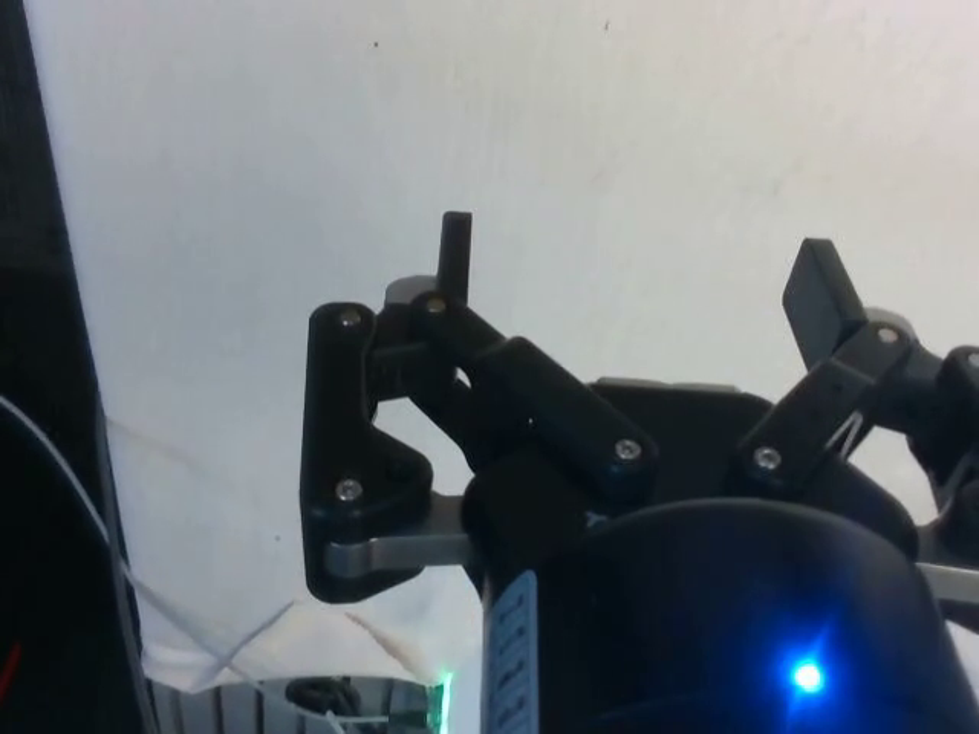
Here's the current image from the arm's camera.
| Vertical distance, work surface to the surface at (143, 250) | 0.000 metres |
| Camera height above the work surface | 0.478 metres |
